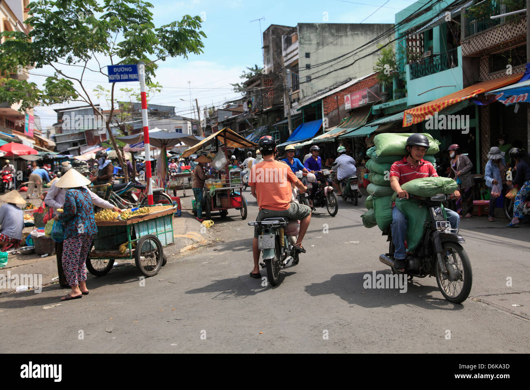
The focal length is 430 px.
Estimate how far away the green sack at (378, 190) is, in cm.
537.9
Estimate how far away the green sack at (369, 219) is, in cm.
561.7
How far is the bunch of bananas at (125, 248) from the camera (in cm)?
649.6
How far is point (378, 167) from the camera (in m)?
5.465
